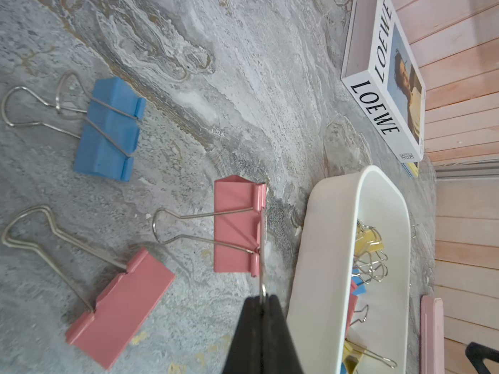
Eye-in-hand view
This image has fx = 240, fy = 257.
### How far from the grey veined marble tabletop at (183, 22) is the blue clip at (107, 126)?
1: 13.6 inches
2: 4.0 inches
3: 2.2 inches
4: 7.4 inches
2: 4.0 inches

### Which sits closer to the camera, the blue clip or the grey veined marble tabletop, in this frame?
1: the blue clip
2: the grey veined marble tabletop
1: the blue clip

### How far does the blue clip extend at its longest?
1: 0.6 inches
2: 2.0 inches
3: 1.1 inches
2: 2.0 inches

